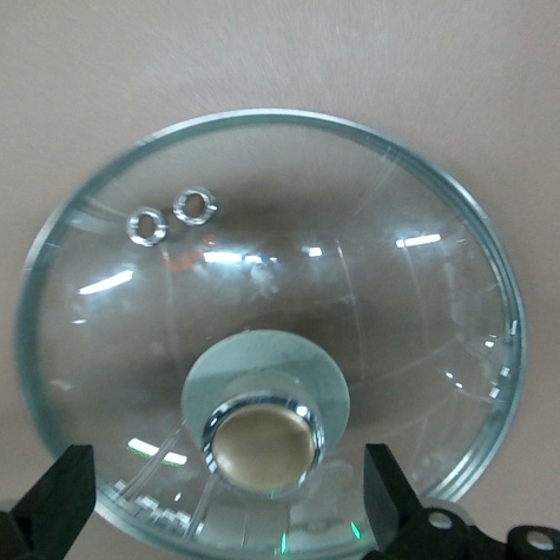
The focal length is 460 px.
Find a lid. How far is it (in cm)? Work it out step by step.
Location: (270, 294)
Endpoints: (18, 334), (524, 334)
Size in pixels = 524 − 18 = 506 px
Real size ≈ 23.8 cm
Distance from the camera = focal length × real size ÷ size in pixels = 460 × 23.8 ÷ 506 = 21.6 cm
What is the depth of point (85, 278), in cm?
20.9
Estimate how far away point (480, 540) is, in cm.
10.2
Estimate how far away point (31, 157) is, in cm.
19.4
